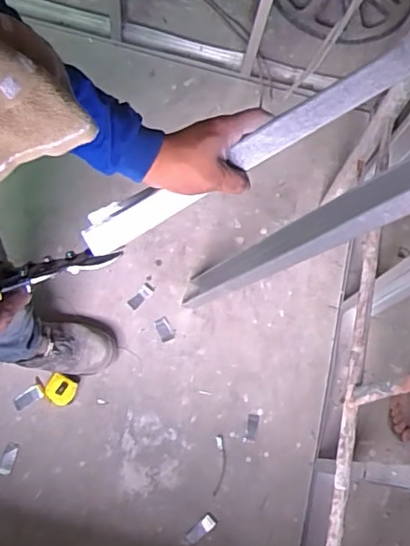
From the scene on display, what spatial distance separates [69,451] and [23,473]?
0.127 meters

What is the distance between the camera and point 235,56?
5.466ft

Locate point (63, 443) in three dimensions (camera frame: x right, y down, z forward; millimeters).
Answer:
(-347, 418, 1363)

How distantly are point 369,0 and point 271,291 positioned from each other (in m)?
0.951

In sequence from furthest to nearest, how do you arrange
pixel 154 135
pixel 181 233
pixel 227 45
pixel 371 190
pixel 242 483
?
1. pixel 227 45
2. pixel 181 233
3. pixel 242 483
4. pixel 371 190
5. pixel 154 135

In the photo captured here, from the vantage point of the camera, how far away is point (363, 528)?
51.27 inches

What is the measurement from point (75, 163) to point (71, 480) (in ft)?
2.744

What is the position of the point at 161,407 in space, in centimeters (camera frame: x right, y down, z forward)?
(-10.9, 33.4, 138.1)

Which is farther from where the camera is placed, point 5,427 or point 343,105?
point 5,427

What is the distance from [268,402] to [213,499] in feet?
0.862

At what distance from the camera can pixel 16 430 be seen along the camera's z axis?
1.373 metres

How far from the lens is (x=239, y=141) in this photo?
57.3cm

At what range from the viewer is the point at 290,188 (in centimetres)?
154.1

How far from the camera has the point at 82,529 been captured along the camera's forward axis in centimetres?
132.1

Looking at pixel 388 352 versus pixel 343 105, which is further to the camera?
pixel 388 352

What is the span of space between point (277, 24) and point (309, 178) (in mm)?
529

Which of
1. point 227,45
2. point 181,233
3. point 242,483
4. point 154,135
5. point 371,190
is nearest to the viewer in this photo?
point 154,135

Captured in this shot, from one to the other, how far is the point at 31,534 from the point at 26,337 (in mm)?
496

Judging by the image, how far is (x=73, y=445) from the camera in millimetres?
1360

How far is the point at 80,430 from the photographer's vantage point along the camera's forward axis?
1.367m

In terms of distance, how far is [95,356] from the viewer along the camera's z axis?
1341mm

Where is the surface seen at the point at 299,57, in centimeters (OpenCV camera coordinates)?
(27.9, -63.5, 165.9)
